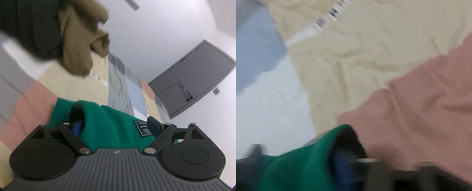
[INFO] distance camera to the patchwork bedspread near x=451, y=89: 0.205m
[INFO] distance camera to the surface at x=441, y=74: 0.220m
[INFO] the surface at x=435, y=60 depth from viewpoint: 0.232m
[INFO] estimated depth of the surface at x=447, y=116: 0.194m
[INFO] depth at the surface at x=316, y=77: 0.312m
